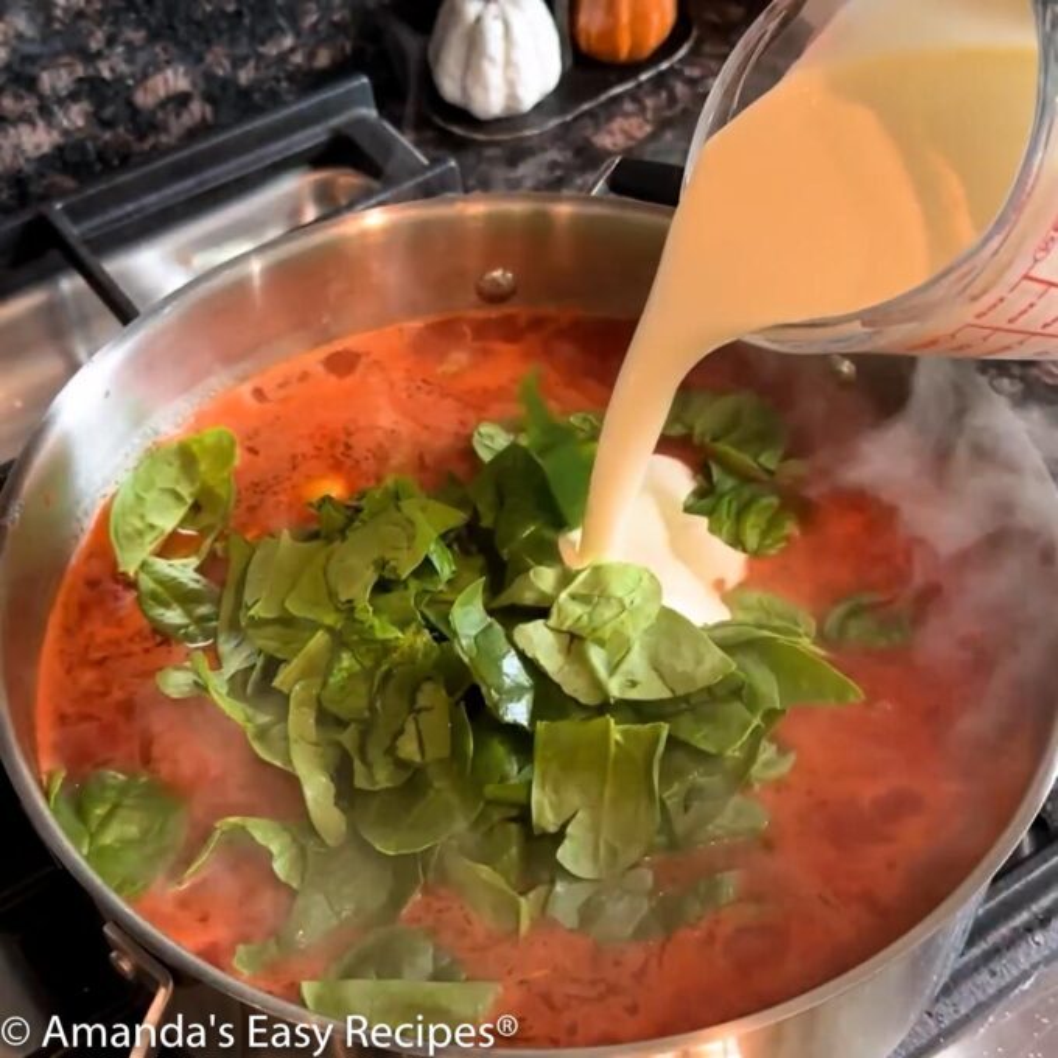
Planning a pinch grasp on the chopped spinach leaf at 175,497: how wide is it? [centimetres] Reply in plain English.
Somewhere near 3.3 centimeters.

How long would the green spinach pile be if I held it up to a ruler? [centimetres] Reply in plain English.
23.0 centimeters.

Give the depth of the chopped spinach leaf at 175,497 relative to the camera. [centimetres] Reply in plain English.
Its depth is about 71.0 centimeters.

how far away is the green spinach pile from the camera in this shot
[centimetres] Reply in plain English.
It's about 63.6 centimeters away.

